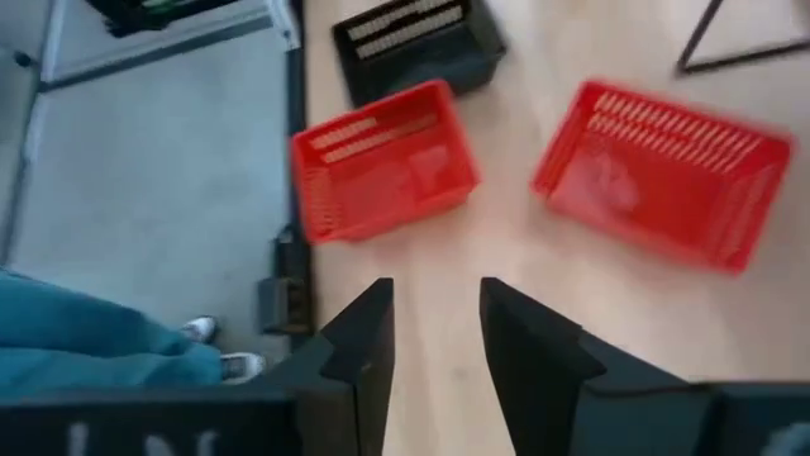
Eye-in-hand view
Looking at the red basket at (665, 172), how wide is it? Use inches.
4.3

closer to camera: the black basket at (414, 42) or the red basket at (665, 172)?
red basket

